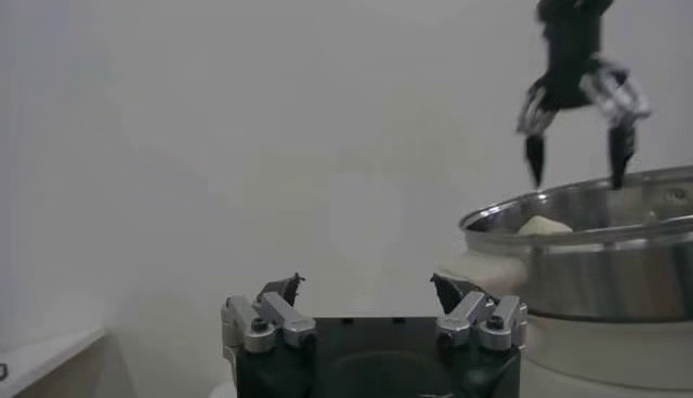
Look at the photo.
distance camera to the point at column 429, row 70 (centimetres) = 67
distance camera to the point at column 104, row 186 (centimetres) = 66
distance camera to the point at column 130, row 94 (centimetres) = 64
distance camera to the point at column 514, row 278 (centimetres) = 30
distance camera to the point at column 1, row 208 (centimetres) = 65
